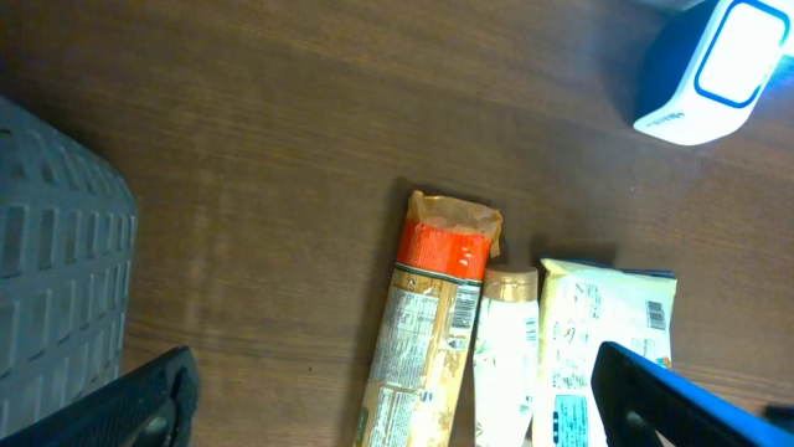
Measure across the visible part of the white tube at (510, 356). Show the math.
Physical size ≈ 6.0 cm
Edges: (473, 356), (537, 356)
Apparent size = 537 − 473 = 64 px
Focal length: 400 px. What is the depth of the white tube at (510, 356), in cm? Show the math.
Distance = focal length × physical size / apparent size = 400 × 6.0 / 64 = 37.5 cm
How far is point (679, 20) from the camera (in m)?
0.398
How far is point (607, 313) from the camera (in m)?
0.376
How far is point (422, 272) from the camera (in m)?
0.346
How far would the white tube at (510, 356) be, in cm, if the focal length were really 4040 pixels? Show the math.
Distance = focal length × physical size / apparent size = 4040 × 6.0 / 64 = 378.8 cm
